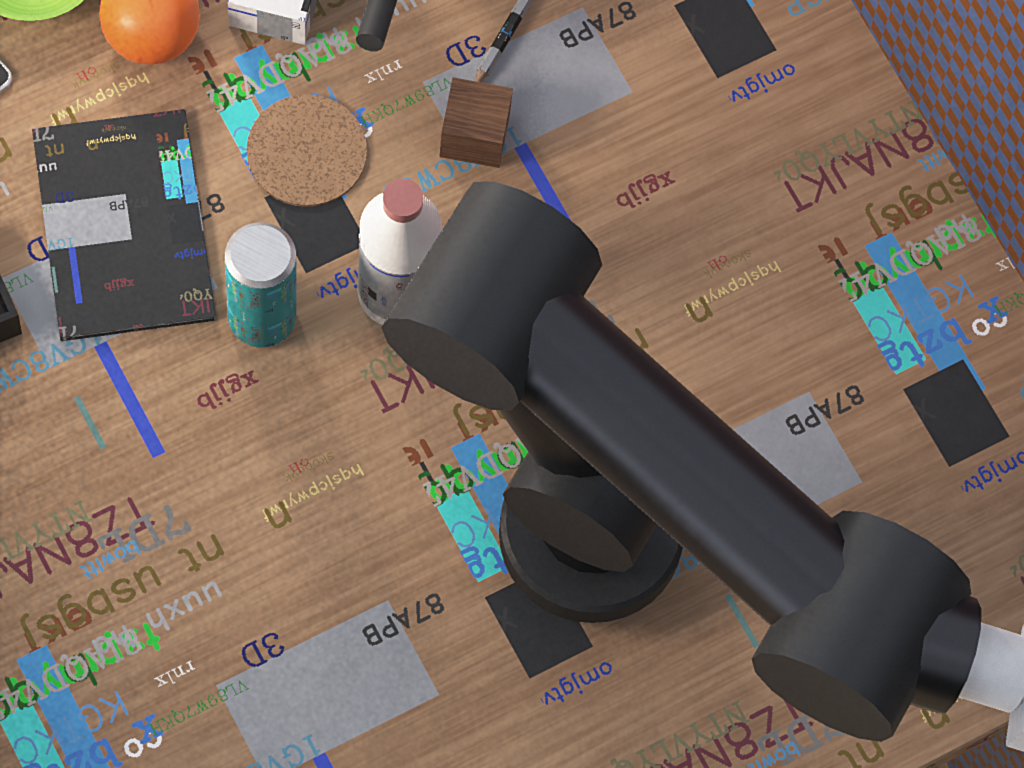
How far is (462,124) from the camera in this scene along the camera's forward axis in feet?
10.21

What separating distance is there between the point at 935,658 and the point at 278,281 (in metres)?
0.61

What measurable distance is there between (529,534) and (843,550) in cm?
39.7

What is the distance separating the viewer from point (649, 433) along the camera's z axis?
8.766 ft

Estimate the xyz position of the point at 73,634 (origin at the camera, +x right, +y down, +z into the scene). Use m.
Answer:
(-0.330, 0.189, 3.005)

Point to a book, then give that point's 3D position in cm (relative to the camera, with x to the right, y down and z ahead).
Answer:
(123, 225), at (-30.3, -12.4, 311.0)

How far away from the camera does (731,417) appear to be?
10.140 ft

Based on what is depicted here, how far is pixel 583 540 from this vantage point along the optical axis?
2.88 metres

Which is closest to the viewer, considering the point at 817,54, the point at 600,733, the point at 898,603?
the point at 898,603

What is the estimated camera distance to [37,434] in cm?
305.8

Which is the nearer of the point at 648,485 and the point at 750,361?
the point at 648,485

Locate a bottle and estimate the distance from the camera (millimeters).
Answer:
[393, 244], 2965 millimeters

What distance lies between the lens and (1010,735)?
106.57 inches

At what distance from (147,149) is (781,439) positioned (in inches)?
21.51

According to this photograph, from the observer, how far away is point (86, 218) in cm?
311.1

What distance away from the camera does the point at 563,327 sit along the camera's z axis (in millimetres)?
2681

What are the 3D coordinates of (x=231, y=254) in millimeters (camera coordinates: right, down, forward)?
(-209, -96, 2972)

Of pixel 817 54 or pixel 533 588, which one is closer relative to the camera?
pixel 533 588

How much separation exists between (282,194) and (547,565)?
375 millimetres
